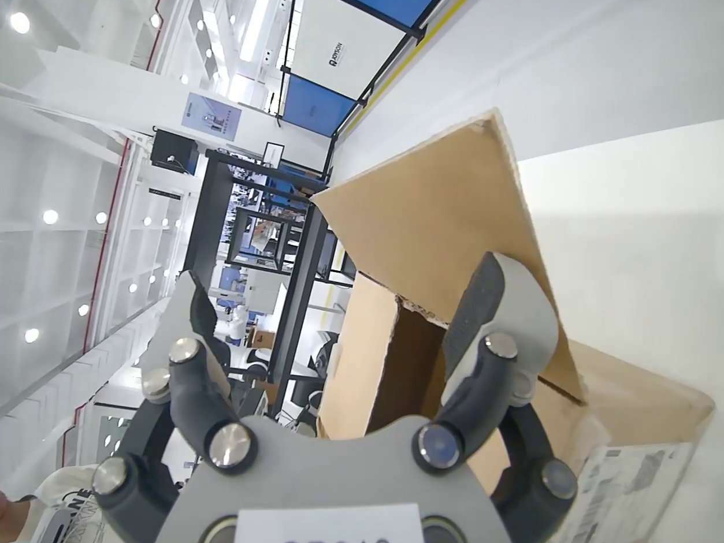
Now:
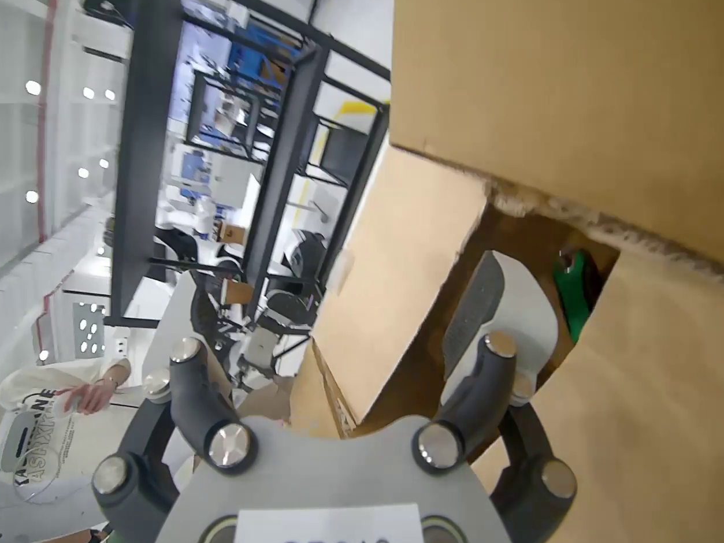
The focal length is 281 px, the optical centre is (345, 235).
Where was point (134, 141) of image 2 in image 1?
[193, 265]
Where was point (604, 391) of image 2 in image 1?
hidden
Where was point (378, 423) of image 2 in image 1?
hidden
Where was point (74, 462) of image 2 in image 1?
out of view
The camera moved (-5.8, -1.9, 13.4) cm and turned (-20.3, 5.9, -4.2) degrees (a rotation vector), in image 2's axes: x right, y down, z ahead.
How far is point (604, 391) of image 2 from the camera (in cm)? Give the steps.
In image 1: hidden, so can't triangulate
Estimated depth ≈ 11.0 cm
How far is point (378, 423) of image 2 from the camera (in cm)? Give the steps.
In image 1: hidden, so can't triangulate
Estimated depth ≈ 25.7 cm
